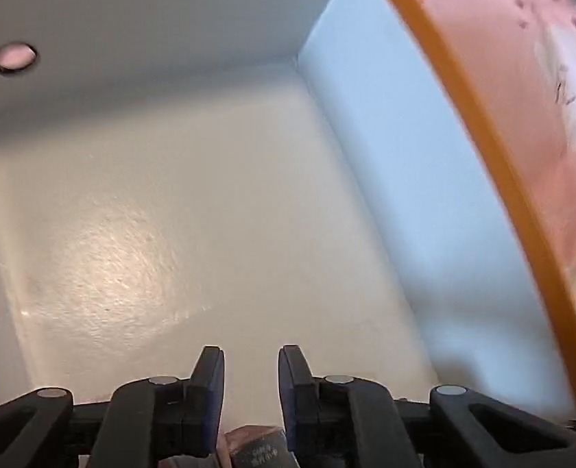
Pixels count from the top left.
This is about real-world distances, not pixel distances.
As the crow flies, point x=306, y=301 to point x=296, y=57 is 16.3 cm.
The photo places point x=86, y=32 at a depth of 22.4 cm.
Point x=306, y=301 is at a depth of 27.5 cm.
Point x=296, y=57 sits deeper in the scene than point x=518, y=296, by 10.6 cm.
